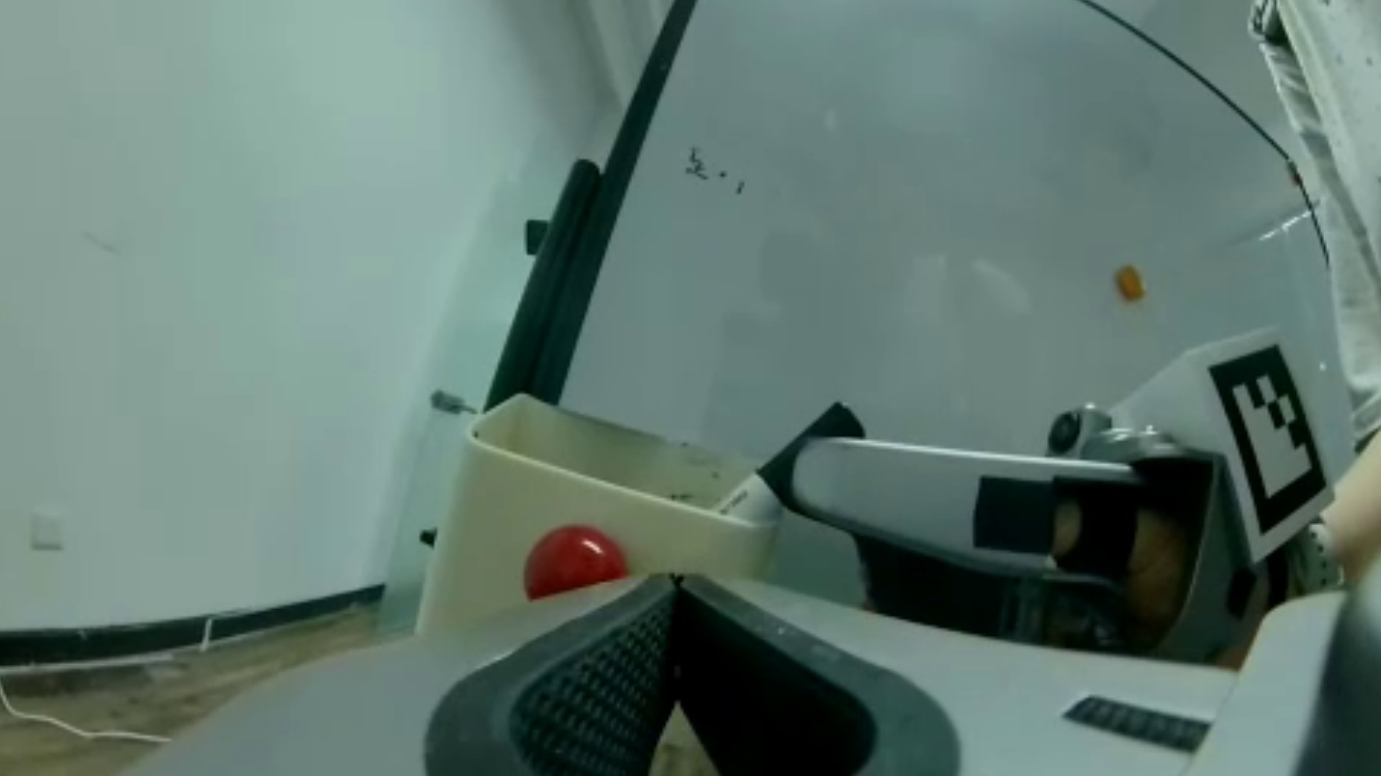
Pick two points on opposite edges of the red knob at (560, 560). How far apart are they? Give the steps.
True size ~ 2.9 cm
Opposite edges: (525, 569), (621, 546)
Apparent size = sqrt((621 - 525)**2 + (569 - 546)**2) = 99 px
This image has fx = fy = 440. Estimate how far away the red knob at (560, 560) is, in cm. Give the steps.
Distance = focal length * true size / apparent size = 440 * 2.9 / 99 = 12.9 cm
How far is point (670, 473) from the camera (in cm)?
19.0
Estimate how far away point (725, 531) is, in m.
0.136
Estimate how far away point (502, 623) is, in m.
0.080
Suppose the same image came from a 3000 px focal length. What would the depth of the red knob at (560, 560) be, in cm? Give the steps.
Distance = focal length * true size / apparent size = 3000 * 2.9 / 99 = 87.9 cm
